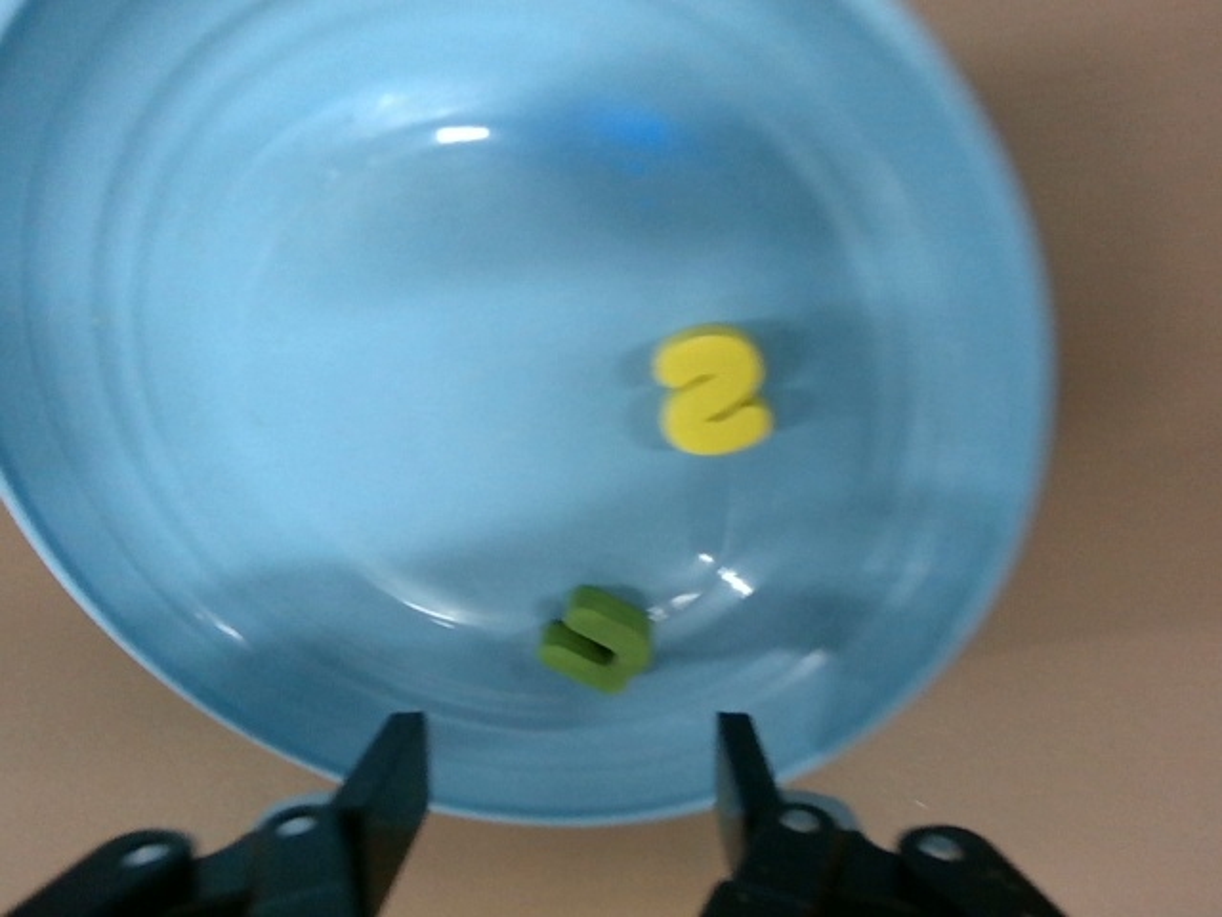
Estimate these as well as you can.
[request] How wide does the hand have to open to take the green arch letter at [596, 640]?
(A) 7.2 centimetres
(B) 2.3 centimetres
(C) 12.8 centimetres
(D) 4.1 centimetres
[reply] (B) 2.3 centimetres
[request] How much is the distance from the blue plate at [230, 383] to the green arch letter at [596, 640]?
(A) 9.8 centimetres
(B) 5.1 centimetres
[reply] (A) 9.8 centimetres
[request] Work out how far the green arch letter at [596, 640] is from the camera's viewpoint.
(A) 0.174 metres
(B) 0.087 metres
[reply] (A) 0.174 metres
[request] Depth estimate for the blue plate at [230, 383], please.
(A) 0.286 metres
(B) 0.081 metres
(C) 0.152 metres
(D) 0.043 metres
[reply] (C) 0.152 metres
